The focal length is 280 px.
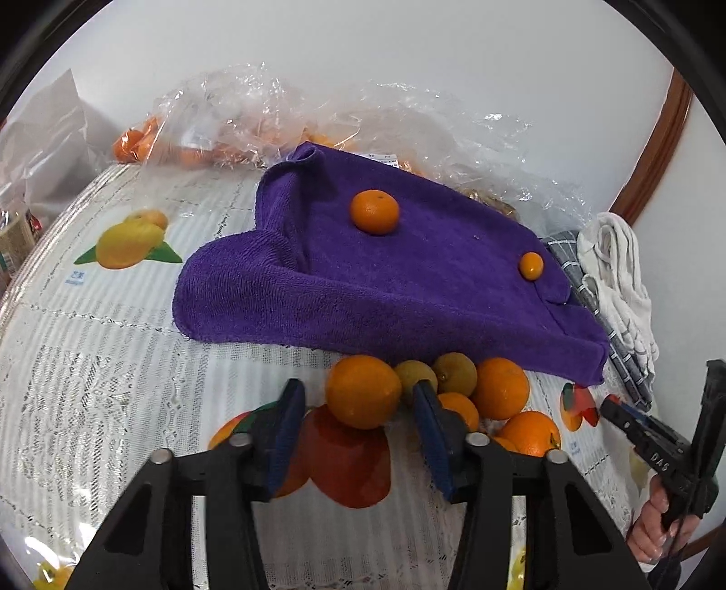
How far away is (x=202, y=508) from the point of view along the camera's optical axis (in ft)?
0.26

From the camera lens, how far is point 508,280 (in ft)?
0.88

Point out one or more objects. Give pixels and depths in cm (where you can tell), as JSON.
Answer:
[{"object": "purple towel", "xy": [363, 282]}, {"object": "smaller kumquat", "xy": [531, 266], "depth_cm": 27.8}, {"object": "mandarin", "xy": [375, 211], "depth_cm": 20.7}]

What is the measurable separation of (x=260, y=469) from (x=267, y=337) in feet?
0.24

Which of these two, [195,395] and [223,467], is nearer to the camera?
[223,467]

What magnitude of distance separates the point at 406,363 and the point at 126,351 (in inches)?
5.65

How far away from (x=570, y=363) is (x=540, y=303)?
89mm

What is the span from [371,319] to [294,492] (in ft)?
0.29

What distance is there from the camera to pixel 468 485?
0.209ft

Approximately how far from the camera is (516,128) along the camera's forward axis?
0.909 feet

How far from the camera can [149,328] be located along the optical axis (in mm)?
116

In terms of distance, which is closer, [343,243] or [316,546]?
[316,546]

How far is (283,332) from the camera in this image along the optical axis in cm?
13.4

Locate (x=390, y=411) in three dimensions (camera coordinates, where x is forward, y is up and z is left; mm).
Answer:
(115, -41, -14)

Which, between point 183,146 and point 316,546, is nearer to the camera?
point 316,546

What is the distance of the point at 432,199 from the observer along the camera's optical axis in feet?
0.96

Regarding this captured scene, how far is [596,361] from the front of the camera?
7.86 inches

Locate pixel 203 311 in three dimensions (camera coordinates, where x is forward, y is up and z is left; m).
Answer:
(0.117, 0.002, 0.073)
